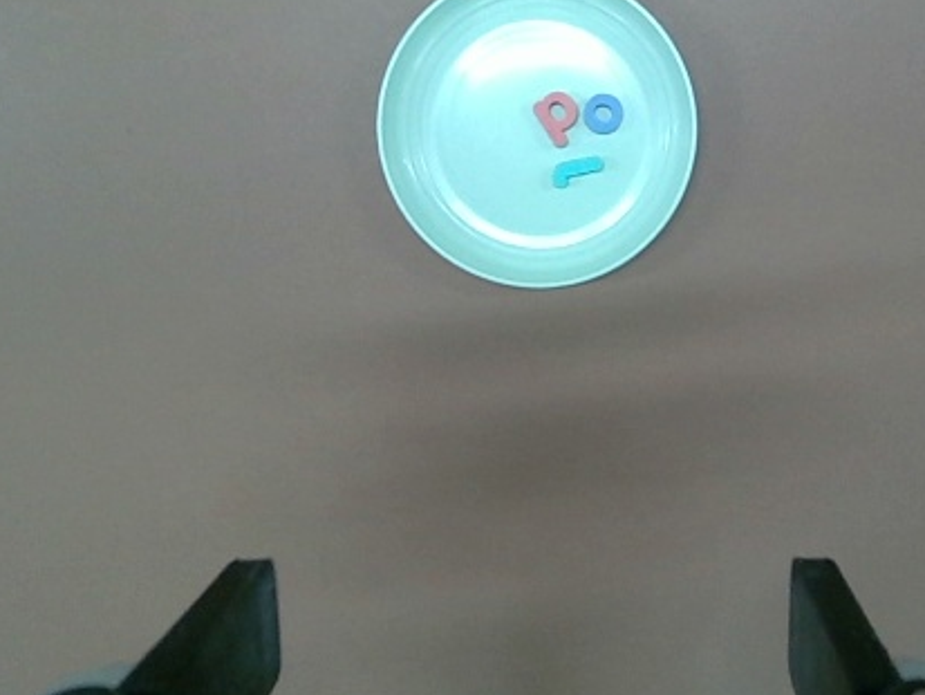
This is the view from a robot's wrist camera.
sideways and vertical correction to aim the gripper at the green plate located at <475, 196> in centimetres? 6.5cm to the left and 6.2cm up should do it.
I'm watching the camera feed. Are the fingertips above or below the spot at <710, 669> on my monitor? The fingertips appear above the spot at <710, 669> in the 2D image.
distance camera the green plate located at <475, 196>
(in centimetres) 56.0cm, roughly.
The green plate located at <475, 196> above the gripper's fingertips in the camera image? Yes.
